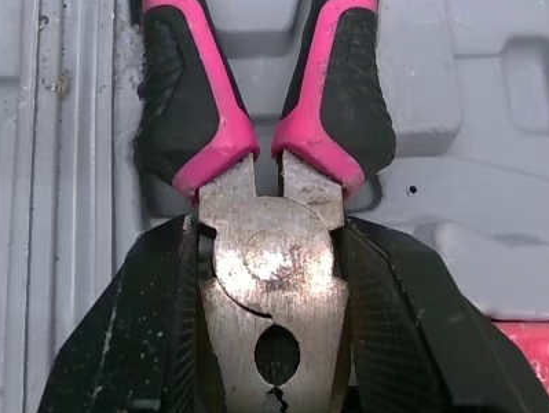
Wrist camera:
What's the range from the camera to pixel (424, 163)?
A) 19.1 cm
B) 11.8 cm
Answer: B
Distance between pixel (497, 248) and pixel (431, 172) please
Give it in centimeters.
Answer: 2.1 cm
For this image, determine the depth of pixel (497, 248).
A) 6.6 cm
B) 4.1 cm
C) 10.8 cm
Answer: C
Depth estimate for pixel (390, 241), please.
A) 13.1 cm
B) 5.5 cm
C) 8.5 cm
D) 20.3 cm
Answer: C
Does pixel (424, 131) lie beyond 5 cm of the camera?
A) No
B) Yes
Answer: B
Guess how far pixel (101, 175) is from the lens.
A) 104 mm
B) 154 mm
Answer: A
